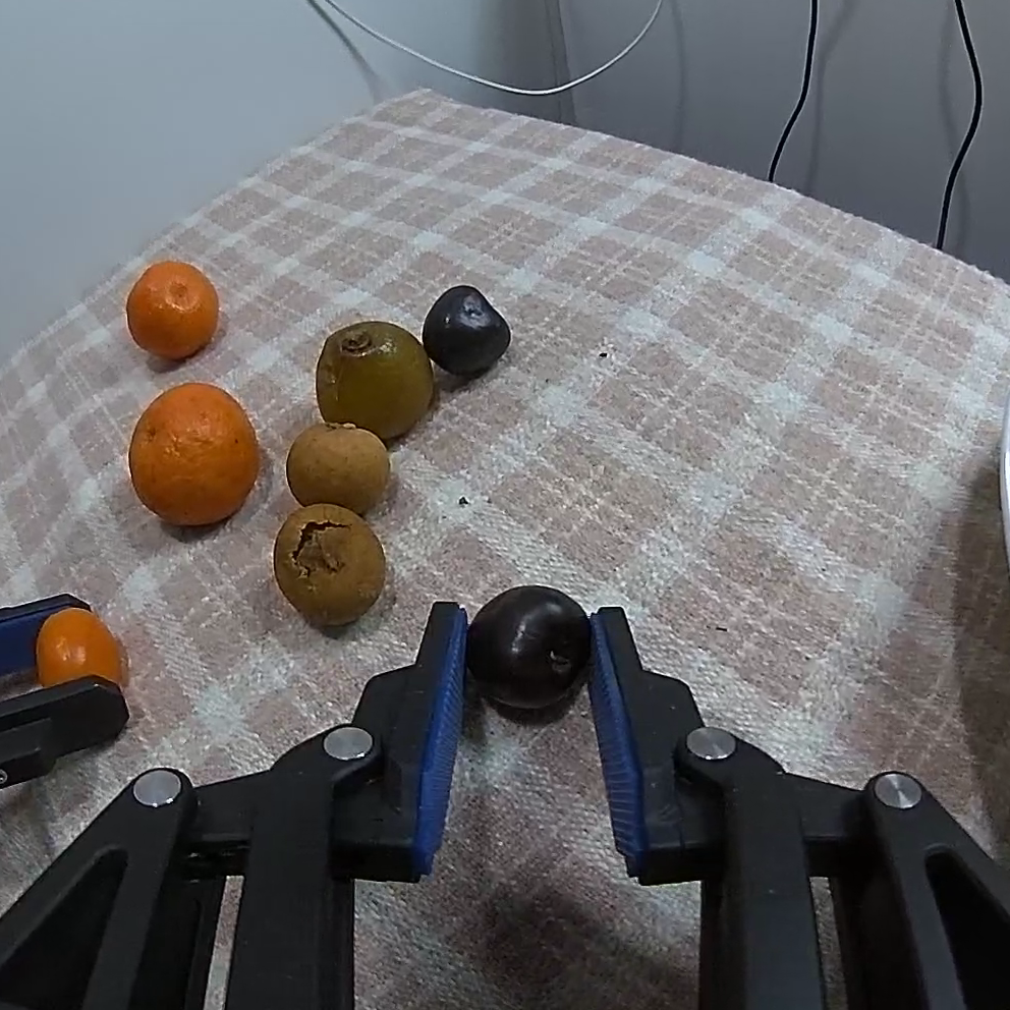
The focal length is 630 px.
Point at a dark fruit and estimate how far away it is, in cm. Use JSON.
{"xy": [528, 633], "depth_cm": 11.1}
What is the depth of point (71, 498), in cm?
17.3
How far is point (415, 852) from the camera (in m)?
0.065
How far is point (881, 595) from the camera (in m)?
0.122
